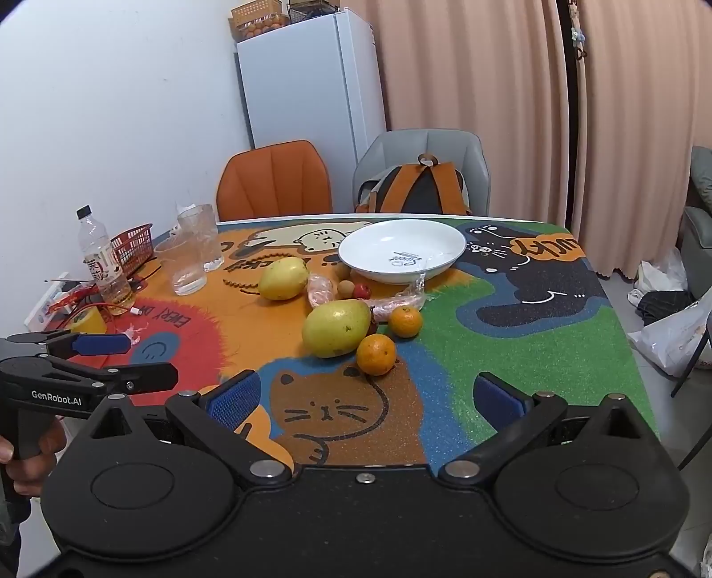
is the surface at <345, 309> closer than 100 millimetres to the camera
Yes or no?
No.
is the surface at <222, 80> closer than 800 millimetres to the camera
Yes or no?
No.
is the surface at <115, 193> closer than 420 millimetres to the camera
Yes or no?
No.
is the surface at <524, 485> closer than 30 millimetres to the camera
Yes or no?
No.
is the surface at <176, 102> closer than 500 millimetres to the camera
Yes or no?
No.
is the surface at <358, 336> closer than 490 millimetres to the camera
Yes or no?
Yes.
